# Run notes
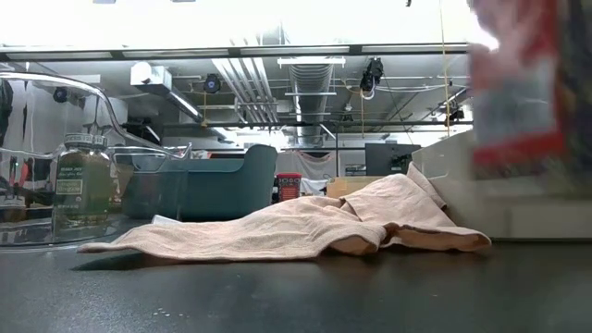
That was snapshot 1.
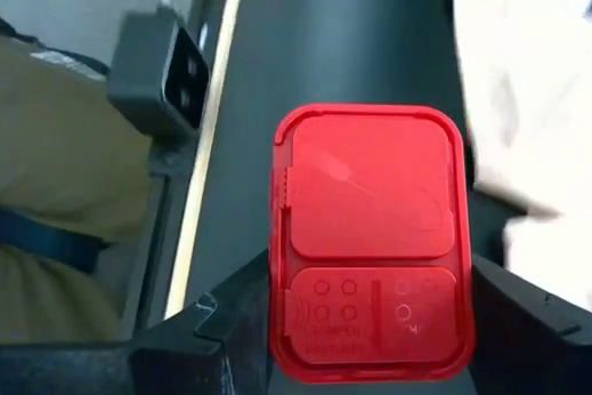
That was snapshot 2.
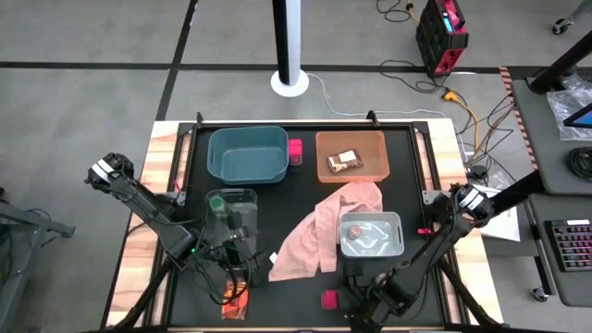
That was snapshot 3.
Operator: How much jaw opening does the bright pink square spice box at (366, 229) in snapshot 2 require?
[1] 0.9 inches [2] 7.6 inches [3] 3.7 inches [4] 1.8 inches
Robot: 4
